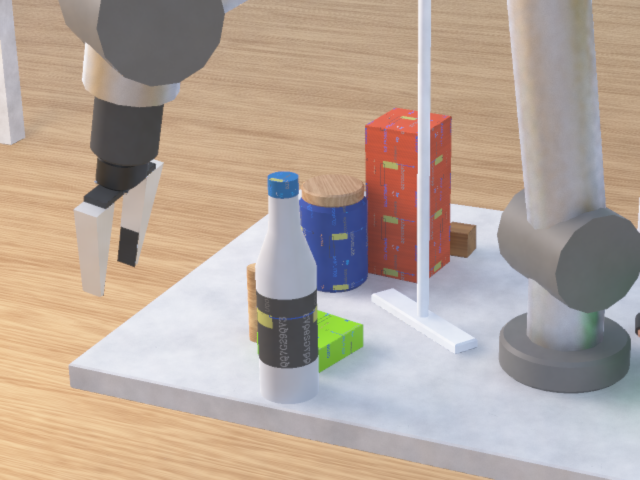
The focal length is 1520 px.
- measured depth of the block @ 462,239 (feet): 6
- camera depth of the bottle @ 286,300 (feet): 5
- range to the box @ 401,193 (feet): 6
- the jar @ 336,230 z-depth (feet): 6
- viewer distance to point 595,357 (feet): 5
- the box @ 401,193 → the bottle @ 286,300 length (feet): 1
